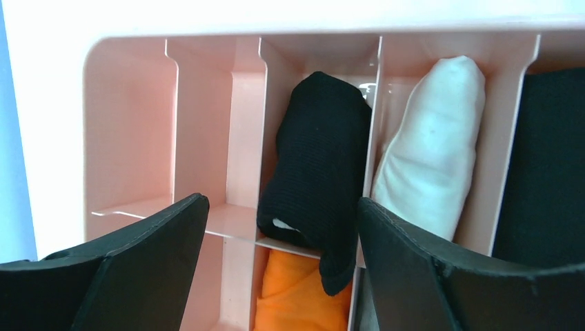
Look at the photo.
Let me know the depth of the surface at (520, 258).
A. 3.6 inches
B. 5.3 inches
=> B
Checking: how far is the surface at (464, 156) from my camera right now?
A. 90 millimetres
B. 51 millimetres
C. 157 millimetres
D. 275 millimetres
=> C
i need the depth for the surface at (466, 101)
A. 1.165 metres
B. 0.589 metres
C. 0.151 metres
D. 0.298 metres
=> C
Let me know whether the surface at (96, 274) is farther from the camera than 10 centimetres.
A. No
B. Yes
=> A
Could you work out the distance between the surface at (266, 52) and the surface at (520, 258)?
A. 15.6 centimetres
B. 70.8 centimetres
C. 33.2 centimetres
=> A
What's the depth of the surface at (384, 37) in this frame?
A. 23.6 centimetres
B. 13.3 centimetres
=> B
